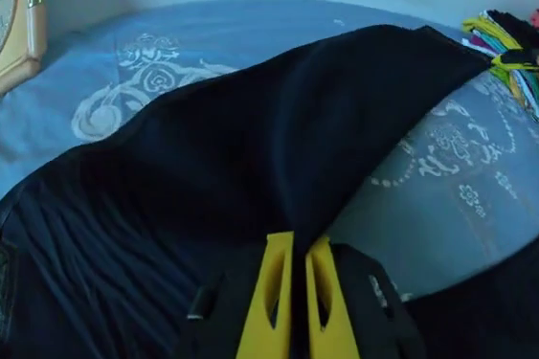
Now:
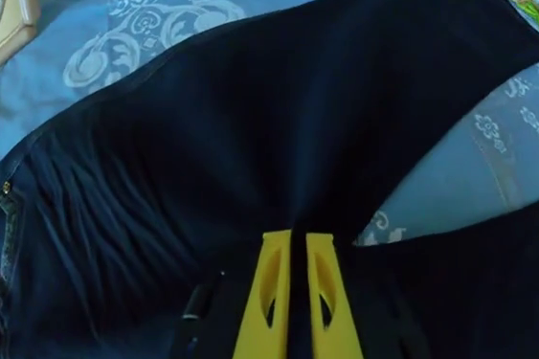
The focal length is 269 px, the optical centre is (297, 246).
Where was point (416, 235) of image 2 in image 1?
[418, 297]
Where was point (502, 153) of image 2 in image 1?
[481, 216]
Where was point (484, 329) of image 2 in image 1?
out of view
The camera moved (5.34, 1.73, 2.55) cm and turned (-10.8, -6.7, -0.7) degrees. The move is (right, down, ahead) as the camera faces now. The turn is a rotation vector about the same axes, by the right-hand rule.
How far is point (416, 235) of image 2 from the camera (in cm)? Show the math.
Match in image 1: (418, 297)
Lens distortion: too large to triangulate
Depth ~ 24.6 cm
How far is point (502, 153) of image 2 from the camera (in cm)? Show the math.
Match in image 1: (481, 216)
Lens distortion: too large to triangulate
Depth ~ 28.2 cm
